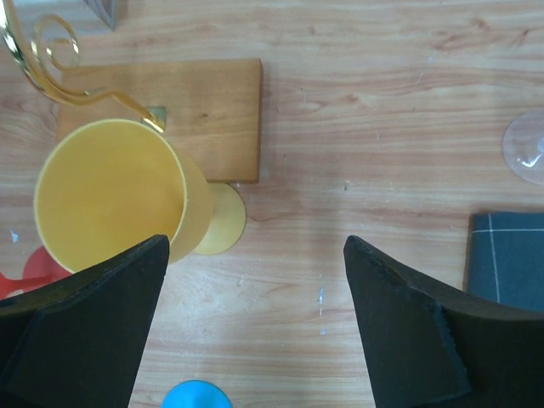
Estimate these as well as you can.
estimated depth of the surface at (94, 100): 0.236 meters
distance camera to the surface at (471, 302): 0.077 meters
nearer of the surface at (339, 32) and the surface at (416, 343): the surface at (416, 343)
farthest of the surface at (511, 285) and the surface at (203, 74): the surface at (203, 74)
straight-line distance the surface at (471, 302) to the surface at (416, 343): 0.016 meters
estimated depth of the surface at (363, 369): 0.295 meters
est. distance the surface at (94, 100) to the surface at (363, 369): 0.313 meters
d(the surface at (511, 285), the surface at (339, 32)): 0.280 meters
